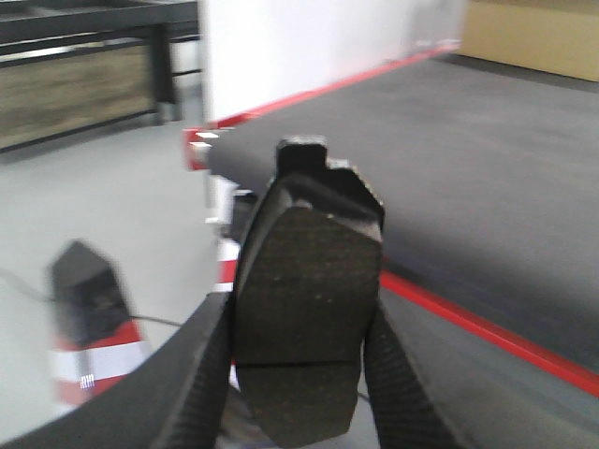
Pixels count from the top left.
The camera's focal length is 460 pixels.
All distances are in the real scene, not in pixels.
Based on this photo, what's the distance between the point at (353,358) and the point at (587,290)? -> approx. 54.2 cm
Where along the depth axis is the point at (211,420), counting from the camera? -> approx. 9.2 cm
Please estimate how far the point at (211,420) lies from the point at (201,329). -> approx. 1.8 cm
